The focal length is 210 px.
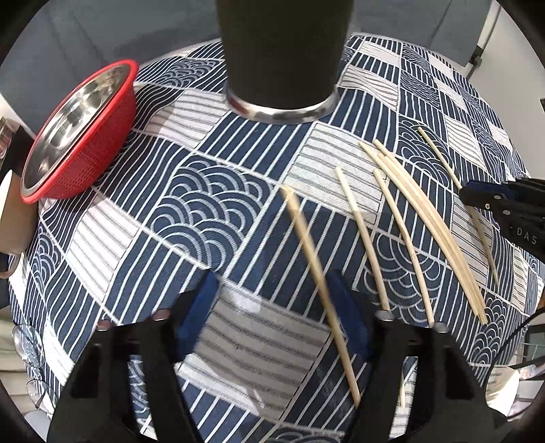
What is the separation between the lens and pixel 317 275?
125 mm

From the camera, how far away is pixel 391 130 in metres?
0.167

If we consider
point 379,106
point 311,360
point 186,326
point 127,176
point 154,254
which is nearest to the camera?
point 186,326

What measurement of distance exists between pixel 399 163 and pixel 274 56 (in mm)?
131

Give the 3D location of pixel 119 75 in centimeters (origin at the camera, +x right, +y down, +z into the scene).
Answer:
(-15.0, -14.5, 12.6)

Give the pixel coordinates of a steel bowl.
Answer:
(75, 130)

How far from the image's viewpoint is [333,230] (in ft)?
0.440

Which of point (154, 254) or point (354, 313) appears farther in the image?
point (154, 254)

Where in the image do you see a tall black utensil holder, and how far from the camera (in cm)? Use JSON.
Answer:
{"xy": [283, 55], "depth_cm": 10.9}

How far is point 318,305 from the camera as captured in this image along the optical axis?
4.66 inches

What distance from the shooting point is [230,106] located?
6.87 inches

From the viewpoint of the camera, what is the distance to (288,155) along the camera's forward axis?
154mm

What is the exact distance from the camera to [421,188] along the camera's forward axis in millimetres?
146

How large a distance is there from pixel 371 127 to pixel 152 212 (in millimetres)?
201

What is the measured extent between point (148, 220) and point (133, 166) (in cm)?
6.1

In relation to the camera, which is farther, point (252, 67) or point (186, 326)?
point (252, 67)

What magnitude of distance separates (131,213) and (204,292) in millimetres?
100

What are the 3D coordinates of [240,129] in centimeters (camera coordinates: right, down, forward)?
(-2.5, -7.8, 16.4)

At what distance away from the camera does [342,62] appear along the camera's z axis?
0.206 meters
